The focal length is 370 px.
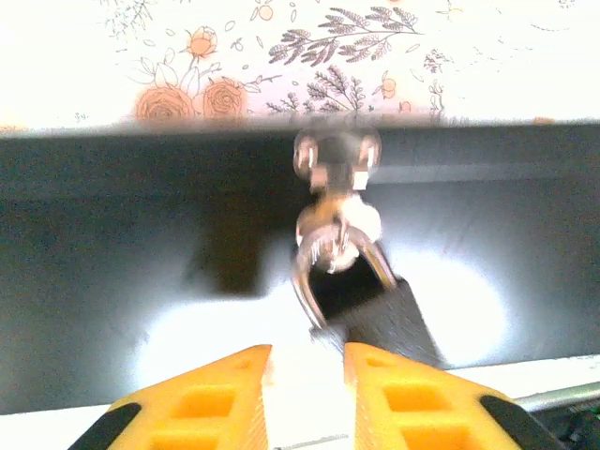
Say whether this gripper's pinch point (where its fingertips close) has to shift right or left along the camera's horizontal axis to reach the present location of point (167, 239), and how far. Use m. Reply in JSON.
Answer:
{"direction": "left", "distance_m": 0.102}

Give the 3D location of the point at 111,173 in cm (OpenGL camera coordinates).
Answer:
(-13.3, 3.6, -25.0)

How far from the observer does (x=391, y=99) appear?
0.270m

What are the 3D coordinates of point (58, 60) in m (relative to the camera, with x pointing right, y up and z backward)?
(-0.162, 0.109, -0.239)

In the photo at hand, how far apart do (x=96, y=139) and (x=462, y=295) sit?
31.3 cm

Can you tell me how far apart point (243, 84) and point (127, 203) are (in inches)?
4.63

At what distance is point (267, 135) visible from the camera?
0.823ft

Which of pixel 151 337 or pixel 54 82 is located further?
pixel 151 337

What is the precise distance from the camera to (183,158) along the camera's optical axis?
25.0cm

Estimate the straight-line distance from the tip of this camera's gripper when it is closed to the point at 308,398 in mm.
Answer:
272

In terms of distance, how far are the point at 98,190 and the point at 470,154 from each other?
0.898 ft

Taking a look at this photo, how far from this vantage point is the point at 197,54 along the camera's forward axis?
9.73 inches

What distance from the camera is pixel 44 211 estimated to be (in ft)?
0.838

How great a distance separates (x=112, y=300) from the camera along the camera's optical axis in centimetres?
28.4

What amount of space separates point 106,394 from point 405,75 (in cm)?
35.2

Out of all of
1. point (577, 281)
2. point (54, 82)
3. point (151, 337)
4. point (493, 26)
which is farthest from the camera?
point (577, 281)

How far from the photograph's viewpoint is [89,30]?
23.6 centimetres

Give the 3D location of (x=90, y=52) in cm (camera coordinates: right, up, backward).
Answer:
(-14.1, 11.5, -24.0)

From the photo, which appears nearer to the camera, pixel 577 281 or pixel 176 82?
pixel 176 82

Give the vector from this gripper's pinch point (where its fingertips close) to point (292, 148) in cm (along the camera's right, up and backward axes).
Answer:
(-1.0, 8.8, -15.9)

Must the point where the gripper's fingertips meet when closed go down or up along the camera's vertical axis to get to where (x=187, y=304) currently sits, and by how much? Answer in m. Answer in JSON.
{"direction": "down", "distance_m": 0.028}

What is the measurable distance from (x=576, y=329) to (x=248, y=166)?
346mm

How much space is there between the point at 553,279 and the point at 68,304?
41.3 cm

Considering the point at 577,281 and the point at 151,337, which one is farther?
the point at 577,281

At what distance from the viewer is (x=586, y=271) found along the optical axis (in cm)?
32.5

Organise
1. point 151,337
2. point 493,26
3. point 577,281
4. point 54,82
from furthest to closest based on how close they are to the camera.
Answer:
point 577,281
point 151,337
point 493,26
point 54,82

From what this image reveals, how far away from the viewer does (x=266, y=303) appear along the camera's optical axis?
11.64 inches
